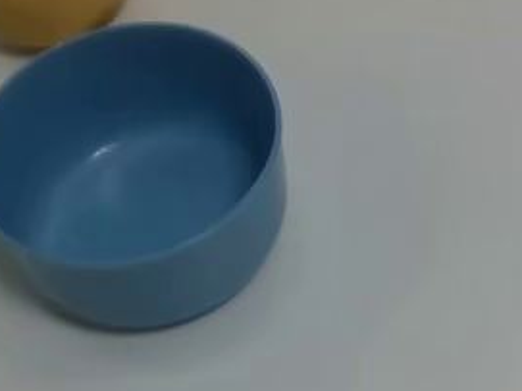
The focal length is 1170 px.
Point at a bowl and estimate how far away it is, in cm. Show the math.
Location: (126, 176)
Opposite edges: (126, 26), (126, 328)
Size in pixels = 328 - 26 = 302 px
Physical size ≈ 12.3 cm
Depth = focal length * physical size / size in pixels = 1170 * 12.3 / 302 = 47.7 cm
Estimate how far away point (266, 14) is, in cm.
55.2
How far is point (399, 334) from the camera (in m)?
0.437
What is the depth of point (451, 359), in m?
0.429
